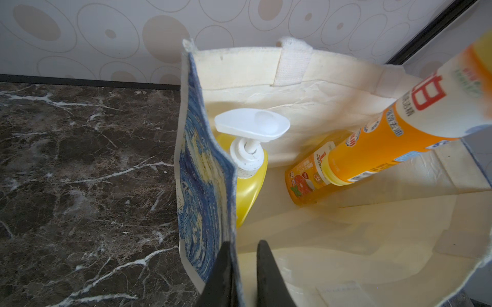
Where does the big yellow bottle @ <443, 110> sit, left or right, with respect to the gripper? right
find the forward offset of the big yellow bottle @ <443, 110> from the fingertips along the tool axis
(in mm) 78mm
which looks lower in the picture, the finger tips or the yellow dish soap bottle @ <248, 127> the finger tips
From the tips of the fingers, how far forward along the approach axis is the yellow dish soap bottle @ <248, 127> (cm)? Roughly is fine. 5cm
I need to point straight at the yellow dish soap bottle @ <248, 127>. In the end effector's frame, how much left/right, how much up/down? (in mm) 3mm right and 50mm up
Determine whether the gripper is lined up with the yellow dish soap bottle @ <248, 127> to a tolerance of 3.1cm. no
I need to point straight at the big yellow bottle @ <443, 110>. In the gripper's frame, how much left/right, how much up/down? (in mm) 163mm right and 54mm up
